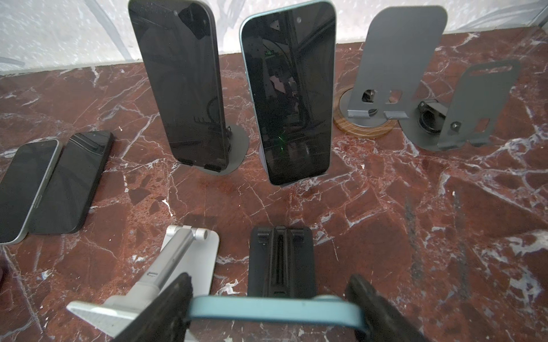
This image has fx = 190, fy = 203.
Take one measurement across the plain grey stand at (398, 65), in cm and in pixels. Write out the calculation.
True size ≈ 7.0 cm
Edges: (363, 51), (422, 75)
Apparent size = √((422 − 363)² + (75 − 51)²) = 64 px
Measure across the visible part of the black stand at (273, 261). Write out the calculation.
True size ≈ 6.9 cm
Edges: (249, 261), (313, 263)
Apparent size = √((313 − 249)² + (263 − 261)²) = 64 px
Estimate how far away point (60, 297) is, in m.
0.22
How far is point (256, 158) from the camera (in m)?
0.27
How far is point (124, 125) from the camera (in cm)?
32.0
